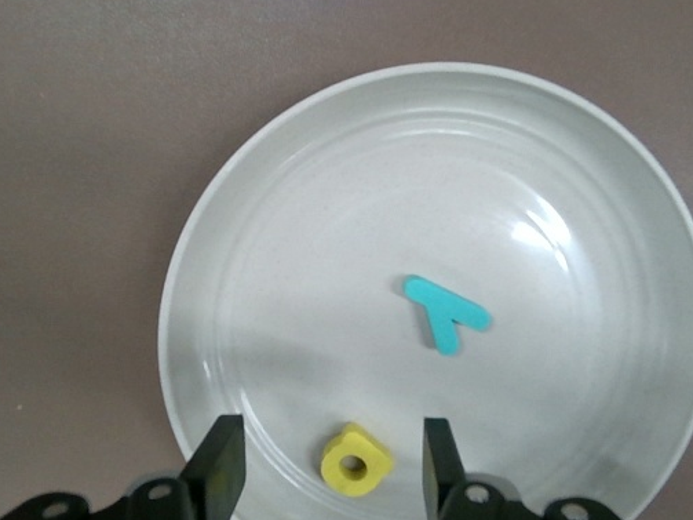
Relative to my fingers, the teal y-shape located at 448,311 is on my right.
The yellow letter located at 353,458 sits 6 cm from the gripper's fingertips.
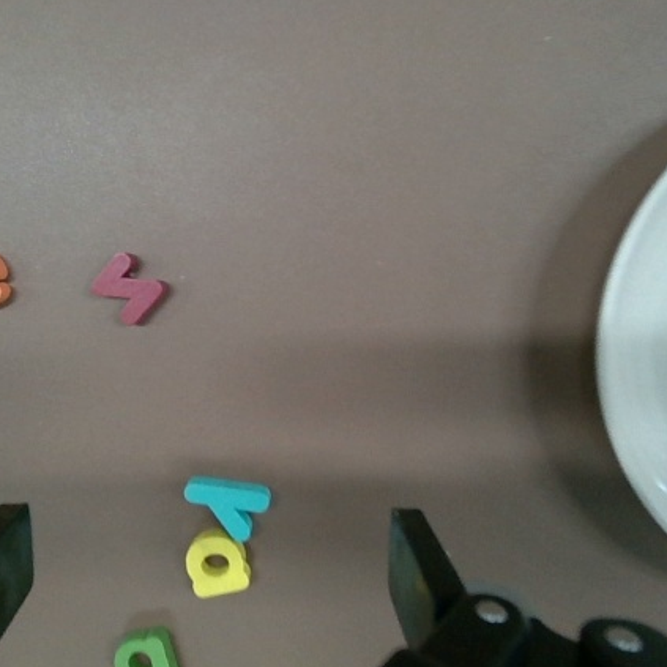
The yellow letter located at 216,563 sits 11 cm from the gripper's fingertips.
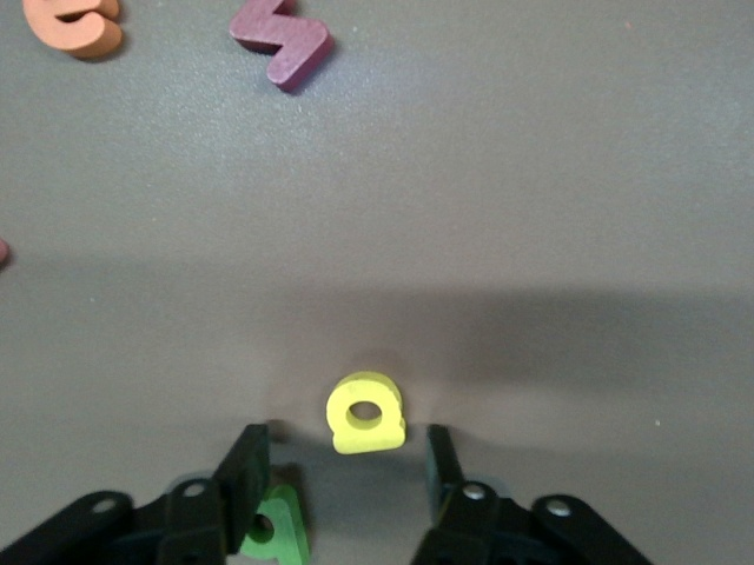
The green letter located at 276,531 sits 4 cm from the gripper's fingertips.
